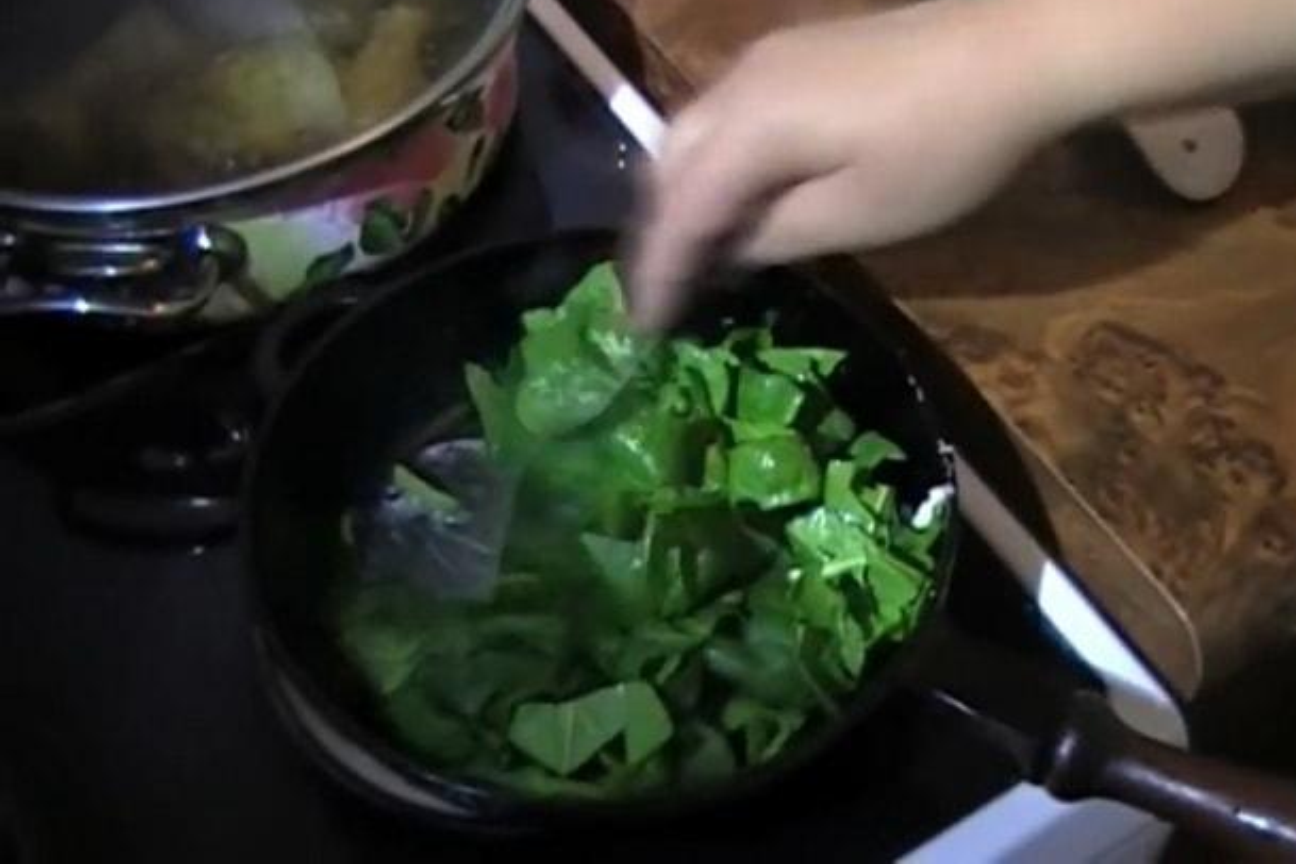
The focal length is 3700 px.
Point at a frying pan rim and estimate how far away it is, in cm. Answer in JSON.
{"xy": [484, 792], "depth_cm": 132.3}
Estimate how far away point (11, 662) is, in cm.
143.3
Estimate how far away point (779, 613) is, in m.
1.423
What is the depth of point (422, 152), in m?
1.495
